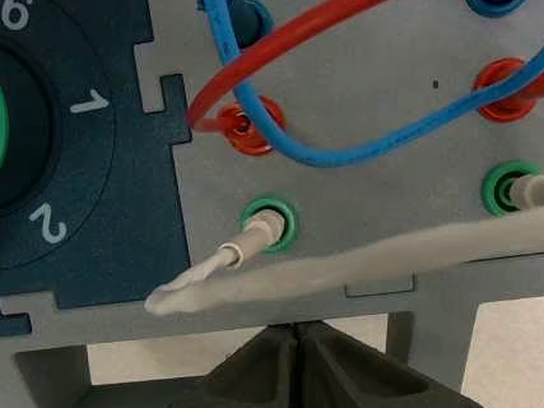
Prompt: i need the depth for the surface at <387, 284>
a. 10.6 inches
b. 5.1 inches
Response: b

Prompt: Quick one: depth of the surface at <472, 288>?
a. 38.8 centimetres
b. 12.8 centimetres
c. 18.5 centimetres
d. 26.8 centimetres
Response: b

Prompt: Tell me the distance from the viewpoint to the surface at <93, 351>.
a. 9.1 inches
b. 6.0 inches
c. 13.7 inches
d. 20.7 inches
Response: a

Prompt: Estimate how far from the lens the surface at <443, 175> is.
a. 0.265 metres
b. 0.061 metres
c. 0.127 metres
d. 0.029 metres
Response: c

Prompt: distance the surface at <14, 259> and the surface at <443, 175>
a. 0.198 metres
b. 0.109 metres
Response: b

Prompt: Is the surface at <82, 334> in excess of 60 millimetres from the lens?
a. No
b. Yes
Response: b

